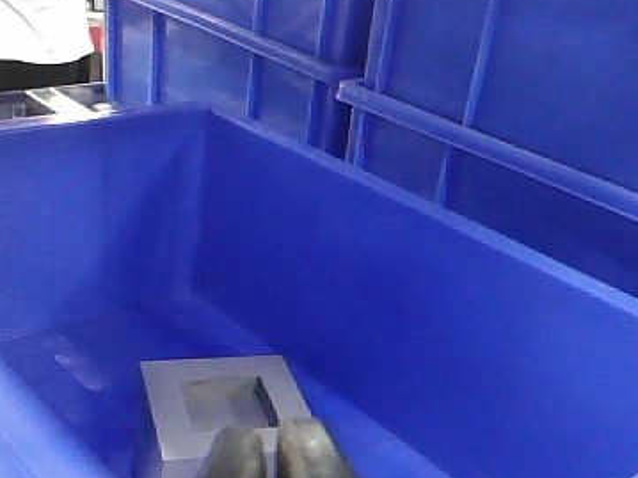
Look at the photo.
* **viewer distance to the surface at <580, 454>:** 51.2 centimetres
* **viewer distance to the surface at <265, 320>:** 68.8 centimetres
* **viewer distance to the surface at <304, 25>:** 87.1 centimetres
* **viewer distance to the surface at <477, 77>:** 71.1 centimetres
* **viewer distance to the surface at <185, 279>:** 74.4 centimetres
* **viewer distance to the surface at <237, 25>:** 94.0 centimetres
